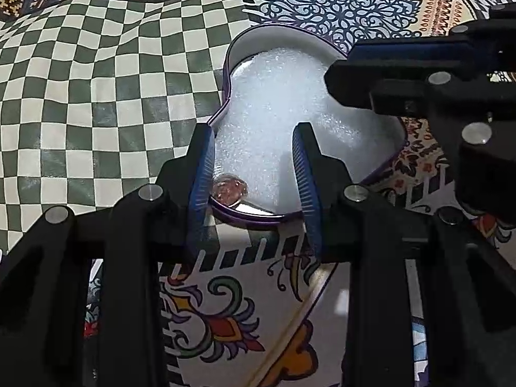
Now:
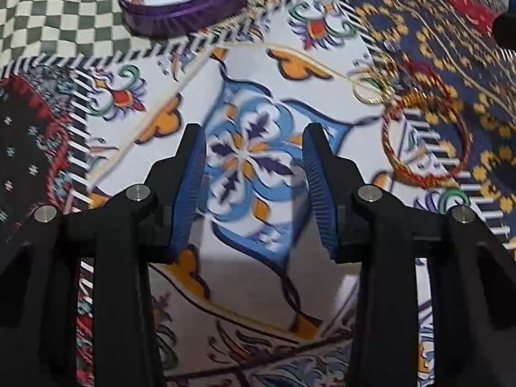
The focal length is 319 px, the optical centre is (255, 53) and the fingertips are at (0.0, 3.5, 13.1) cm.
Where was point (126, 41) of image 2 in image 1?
[212, 230]
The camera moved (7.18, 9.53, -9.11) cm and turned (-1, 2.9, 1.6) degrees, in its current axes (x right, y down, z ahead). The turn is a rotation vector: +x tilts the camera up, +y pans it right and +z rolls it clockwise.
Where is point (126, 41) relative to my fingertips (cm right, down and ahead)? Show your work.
Same point in image 1: (212, 230)
Lens distortion: too large to triangulate
Depth by eye ~ 23.0 cm
Right of the camera ~ -9.9 cm
Down from the camera ~ -0.9 cm
Offset = (right, down, depth) - fingertips = (-9.9, -0.9, 23.0) - (0.0, 3.5, 13.1) = (-9.9, -4.4, 9.9) cm
Between the fingers? no
